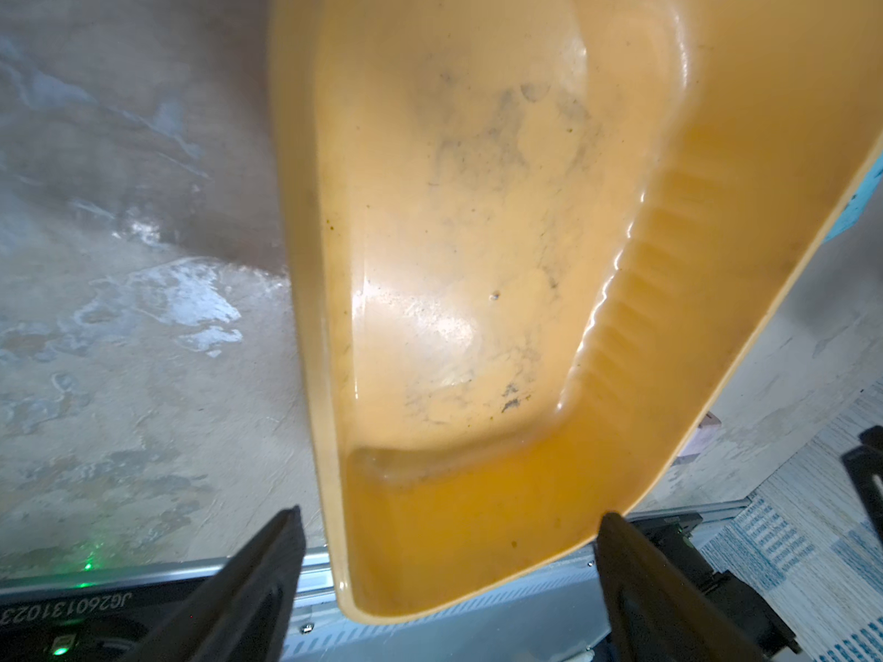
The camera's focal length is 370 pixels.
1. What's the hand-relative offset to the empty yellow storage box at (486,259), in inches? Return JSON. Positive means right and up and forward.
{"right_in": 0.5, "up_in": 1.6, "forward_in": 3.3}
